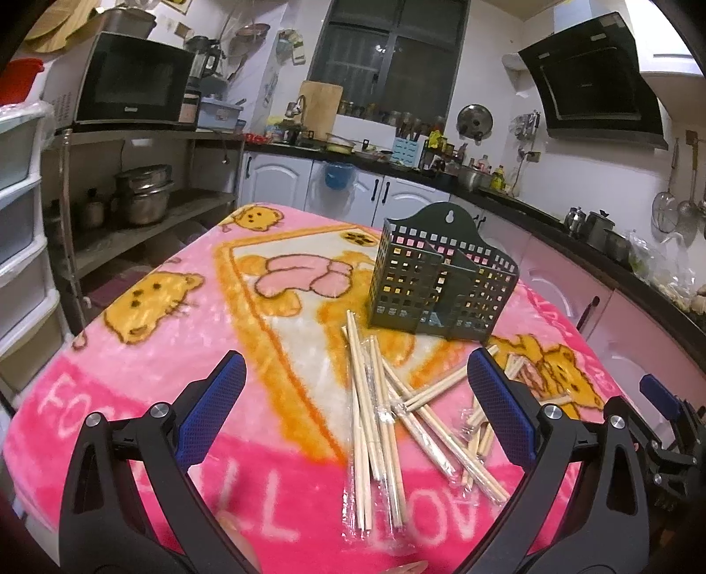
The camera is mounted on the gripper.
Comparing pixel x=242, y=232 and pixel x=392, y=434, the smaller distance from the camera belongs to pixel x=392, y=434.
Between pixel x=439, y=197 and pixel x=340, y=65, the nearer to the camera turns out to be pixel x=439, y=197.
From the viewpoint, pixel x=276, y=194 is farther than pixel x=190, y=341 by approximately 1270 millimetres.
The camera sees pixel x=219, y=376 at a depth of 85 millimetres.
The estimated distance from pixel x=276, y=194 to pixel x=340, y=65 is 1343 millimetres.
